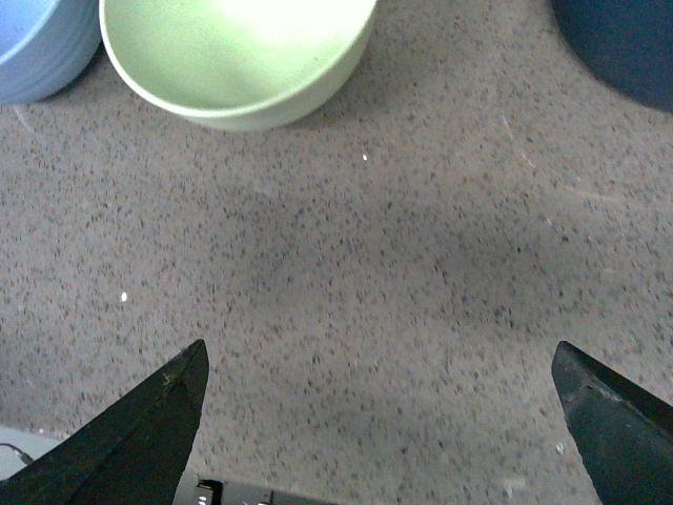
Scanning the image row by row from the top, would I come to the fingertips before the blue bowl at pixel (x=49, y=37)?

No.

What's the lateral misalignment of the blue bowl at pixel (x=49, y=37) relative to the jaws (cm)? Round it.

Approximately 15 centimeters left.

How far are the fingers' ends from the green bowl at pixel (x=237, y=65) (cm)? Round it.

Around 21 centimeters to the green bowl at pixel (x=237, y=65).

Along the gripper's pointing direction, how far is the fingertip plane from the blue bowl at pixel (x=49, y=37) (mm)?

It's 162 millimeters.

